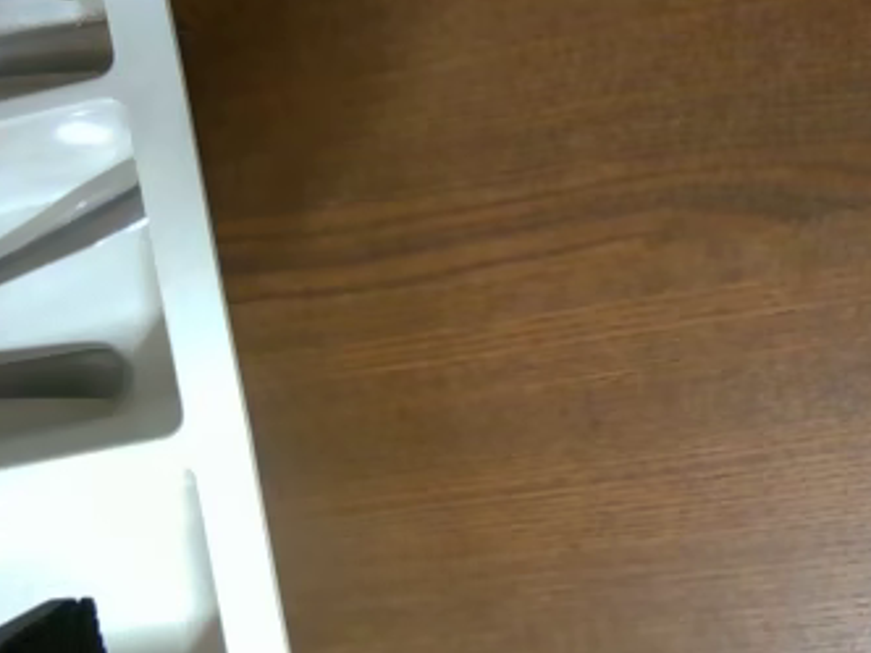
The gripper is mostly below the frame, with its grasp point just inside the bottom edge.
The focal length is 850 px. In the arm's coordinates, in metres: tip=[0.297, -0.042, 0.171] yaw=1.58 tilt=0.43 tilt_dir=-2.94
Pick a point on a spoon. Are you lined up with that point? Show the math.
Spoon: at (82, 373)
Where the gripper would land: (555, 438)
Gap right in the image ~ -0.162 m
Gap up in the image ~ 0.019 m
Image right, in the arm's axes = (cos(yaw), sin(yaw)) = (cos(1.58), sin(1.58)) = (-0.009, 1.000)
Image up, in the arm's axes = (-sin(yaw), cos(yaw)) = (-1.000, -0.009)
Move = gap right * image right + gap up * image up = -0.162 * (-0.009, 1.000) + 0.019 * (-1.000, -0.009) = (-0.018, -0.162) m
Goal = tip + move = (0.297, -0.042) + (-0.018, -0.162) = (0.279, -0.204) m
Distance to move = sqrt((-0.018)**2 + (-0.162)**2) = 0.163 m
Lined up (within 0.02 m)? 0.163 >= 0.02, so no
